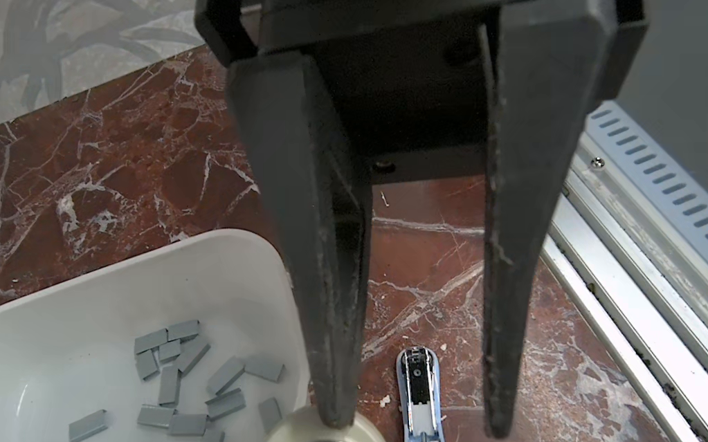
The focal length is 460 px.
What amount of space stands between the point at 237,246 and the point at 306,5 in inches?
9.46

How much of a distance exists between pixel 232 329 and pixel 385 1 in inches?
11.50

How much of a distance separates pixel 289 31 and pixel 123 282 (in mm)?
281

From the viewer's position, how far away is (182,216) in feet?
1.416

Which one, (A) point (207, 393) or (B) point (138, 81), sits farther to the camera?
(B) point (138, 81)

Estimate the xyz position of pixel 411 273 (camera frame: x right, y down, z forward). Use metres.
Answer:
(0.044, 0.040, 0.365)

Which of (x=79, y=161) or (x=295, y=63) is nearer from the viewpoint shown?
(x=295, y=63)

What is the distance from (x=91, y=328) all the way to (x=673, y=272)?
42.8 cm

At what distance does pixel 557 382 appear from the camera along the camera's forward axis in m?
0.303

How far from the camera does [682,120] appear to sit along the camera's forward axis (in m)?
0.419

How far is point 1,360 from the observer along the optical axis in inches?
12.52

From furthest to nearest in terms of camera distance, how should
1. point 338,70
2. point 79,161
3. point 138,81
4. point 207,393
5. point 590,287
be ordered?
point 138,81 > point 79,161 > point 590,287 > point 207,393 > point 338,70

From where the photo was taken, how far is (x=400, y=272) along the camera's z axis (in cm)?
36.6

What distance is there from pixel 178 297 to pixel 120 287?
1.68 inches

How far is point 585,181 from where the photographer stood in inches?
15.60

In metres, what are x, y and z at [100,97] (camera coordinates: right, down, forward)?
(-0.303, -0.134, 0.561)

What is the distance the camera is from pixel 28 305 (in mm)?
313

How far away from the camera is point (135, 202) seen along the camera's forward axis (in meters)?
0.451

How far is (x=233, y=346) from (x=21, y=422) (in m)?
0.167

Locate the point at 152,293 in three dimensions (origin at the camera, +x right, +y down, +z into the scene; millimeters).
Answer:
(-154, 52, 342)

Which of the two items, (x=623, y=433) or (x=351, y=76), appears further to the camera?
(x=623, y=433)

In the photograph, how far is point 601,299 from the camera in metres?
0.338

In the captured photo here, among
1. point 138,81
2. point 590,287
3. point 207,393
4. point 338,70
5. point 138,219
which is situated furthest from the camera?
point 138,81
